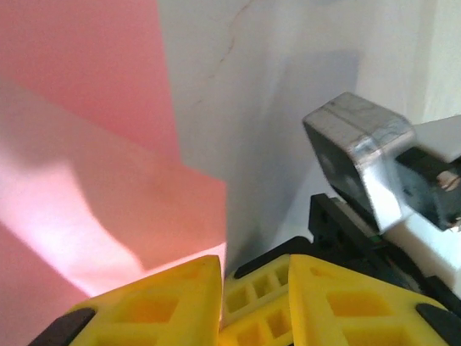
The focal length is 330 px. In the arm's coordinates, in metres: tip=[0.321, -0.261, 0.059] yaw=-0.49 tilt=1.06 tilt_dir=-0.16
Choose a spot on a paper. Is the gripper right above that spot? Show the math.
Paper: pixel (78, 157)
Where the gripper would land: (147, 238)
Gap right in the picture ≈ -0.023 m
Gap up in the picture ≈ 0.033 m
Picture right, in the arm's axes = (cos(yaw), sin(yaw)) = (cos(-0.49), sin(-0.49)) = (0.882, -0.471)
Picture up, in the arm's axes = (-sin(yaw), cos(yaw)) = (0.471, 0.882)
Move = gap right · picture right + gap up · picture up = -0.023 · (0.882, -0.471) + 0.033 · (0.471, 0.882) = (-0.005, 0.040) m
New position = tip + move = (0.321, -0.261) + (-0.005, 0.040) = (0.316, -0.221) m
Distance to move = √((-0.005)² + 0.040²) = 0.040 m
Lined up (within 0.02 m)? 0.040 ≥ 0.02, so no
